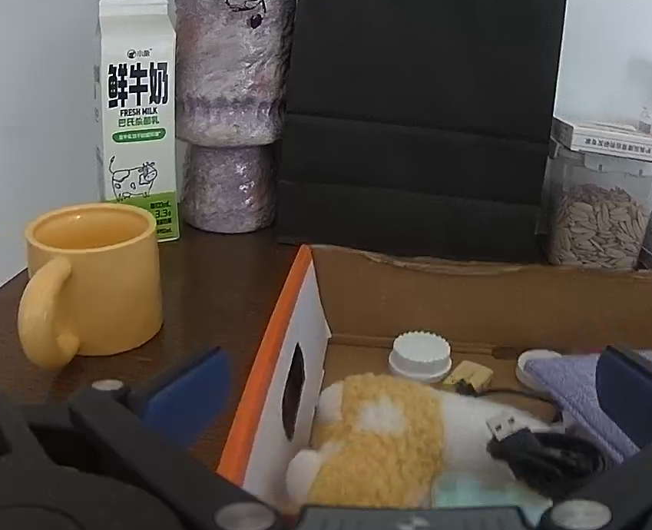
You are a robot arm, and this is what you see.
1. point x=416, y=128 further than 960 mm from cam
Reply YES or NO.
NO
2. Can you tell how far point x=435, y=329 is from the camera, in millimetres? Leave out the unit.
389
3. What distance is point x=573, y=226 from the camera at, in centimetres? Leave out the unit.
52.4
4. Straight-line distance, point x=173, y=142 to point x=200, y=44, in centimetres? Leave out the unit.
9.6
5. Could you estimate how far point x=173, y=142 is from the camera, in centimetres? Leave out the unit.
52.6
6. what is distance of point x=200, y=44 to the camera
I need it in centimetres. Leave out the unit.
50.5
